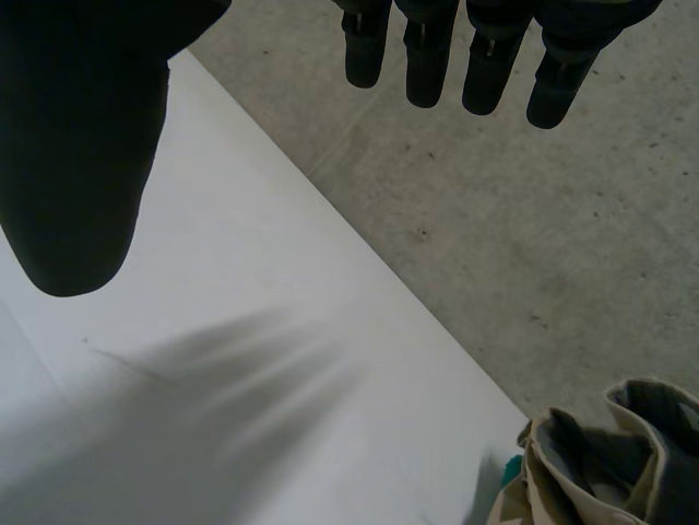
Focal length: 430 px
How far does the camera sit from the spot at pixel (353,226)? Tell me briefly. 0.710 metres or so.
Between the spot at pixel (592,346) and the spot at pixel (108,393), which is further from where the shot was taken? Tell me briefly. the spot at pixel (592,346)
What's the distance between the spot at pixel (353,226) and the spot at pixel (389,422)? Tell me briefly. roughly 0.411 metres
